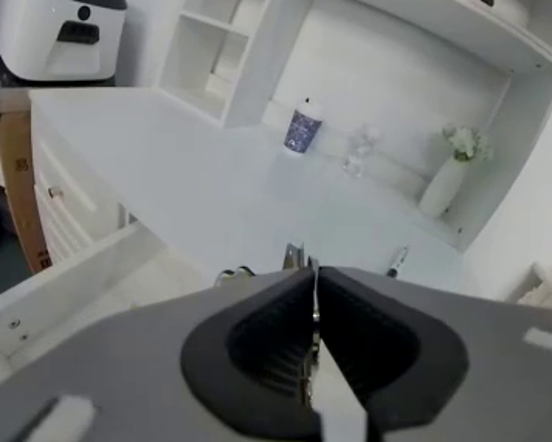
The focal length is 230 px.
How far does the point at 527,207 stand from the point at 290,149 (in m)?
0.841

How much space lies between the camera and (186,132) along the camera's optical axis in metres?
0.489

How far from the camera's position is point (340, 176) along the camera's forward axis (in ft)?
1.983

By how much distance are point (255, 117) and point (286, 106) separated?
0.395 ft

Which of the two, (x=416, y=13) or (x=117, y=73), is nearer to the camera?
(x=416, y=13)

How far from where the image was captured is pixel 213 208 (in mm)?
335

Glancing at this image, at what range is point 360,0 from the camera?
0.464 metres

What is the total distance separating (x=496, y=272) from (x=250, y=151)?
3.268ft

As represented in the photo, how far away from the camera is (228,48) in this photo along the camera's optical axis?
706 millimetres

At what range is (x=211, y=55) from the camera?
2.298 ft

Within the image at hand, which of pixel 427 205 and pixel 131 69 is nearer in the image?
pixel 427 205

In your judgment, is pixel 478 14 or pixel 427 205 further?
pixel 427 205

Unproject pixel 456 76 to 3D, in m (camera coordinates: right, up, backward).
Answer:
(0.540, 0.405, -0.474)

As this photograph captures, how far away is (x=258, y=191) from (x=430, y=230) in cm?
43.5

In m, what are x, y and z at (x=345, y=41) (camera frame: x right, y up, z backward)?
(0.203, 0.551, -0.555)

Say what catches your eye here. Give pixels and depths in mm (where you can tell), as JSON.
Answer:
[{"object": "marker", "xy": [397, 259], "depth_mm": 362}, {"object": "drawer", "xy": [59, 287]}]

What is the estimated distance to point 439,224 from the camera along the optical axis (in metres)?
0.565

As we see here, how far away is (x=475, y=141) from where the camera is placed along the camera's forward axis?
407mm
